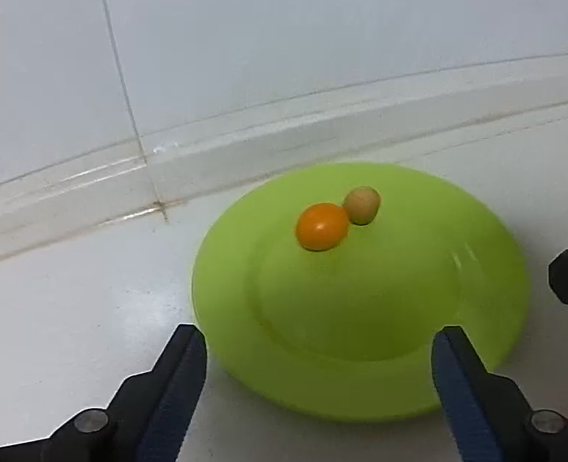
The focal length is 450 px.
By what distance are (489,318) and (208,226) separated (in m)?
0.22

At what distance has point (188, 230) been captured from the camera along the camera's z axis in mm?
354

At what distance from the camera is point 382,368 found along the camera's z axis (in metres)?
0.24

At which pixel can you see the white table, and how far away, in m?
[90, 308], 0.301 m

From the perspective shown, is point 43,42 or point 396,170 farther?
point 396,170

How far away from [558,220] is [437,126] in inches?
6.24

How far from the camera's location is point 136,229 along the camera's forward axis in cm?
36.0

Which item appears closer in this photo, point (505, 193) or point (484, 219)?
point (484, 219)

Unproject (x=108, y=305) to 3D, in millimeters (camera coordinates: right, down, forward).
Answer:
(-126, 53, 303)

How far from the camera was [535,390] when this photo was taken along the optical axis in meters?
0.22

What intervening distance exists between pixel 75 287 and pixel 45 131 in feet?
0.40

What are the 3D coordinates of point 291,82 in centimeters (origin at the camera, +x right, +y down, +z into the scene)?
(0.5, -12.4, 36.3)

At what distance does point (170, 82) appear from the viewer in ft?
1.08

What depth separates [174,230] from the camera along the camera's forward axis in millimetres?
355

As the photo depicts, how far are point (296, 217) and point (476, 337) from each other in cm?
15.7

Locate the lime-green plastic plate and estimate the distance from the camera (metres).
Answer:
[486, 308], 0.255 metres

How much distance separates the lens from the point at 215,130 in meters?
0.37

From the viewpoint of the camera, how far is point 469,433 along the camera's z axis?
3.20 inches

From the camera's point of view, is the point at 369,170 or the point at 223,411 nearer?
the point at 223,411
